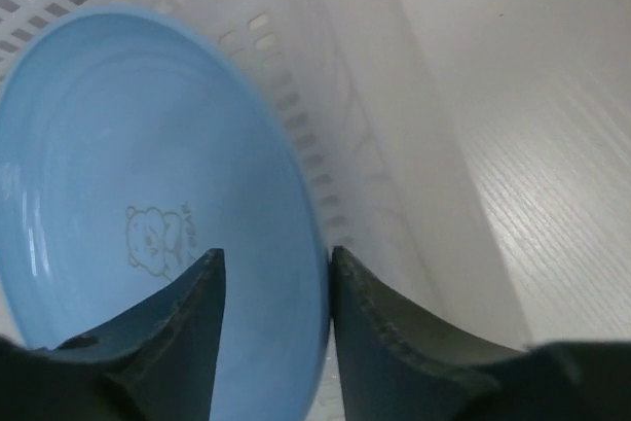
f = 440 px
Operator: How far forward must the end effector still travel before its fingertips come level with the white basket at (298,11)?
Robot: Depth-wise, along the approach, the white basket at (298,11) lies in front of the fingers by 10.7 cm.
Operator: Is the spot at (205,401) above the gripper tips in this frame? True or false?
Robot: False.
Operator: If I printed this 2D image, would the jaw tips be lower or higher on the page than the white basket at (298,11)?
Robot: The jaw tips are lower in the 2D image.
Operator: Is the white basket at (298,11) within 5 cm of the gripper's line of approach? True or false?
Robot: true
